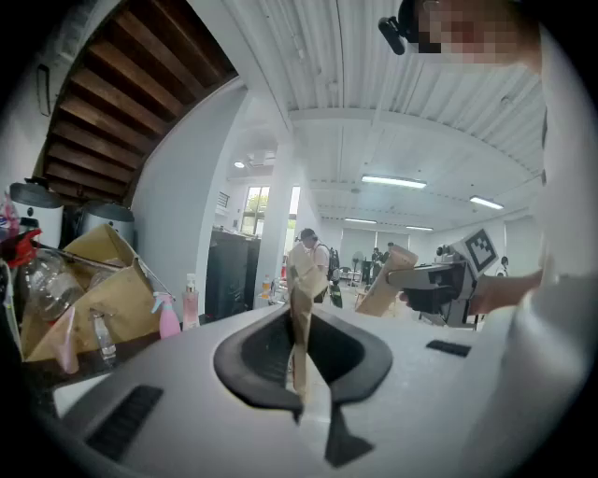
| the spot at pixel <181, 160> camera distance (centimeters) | 97 |
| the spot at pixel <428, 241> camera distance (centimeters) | 383 |
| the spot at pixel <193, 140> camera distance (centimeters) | 97 |
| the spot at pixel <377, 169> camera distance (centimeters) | 245 |
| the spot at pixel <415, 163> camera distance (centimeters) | 196 |
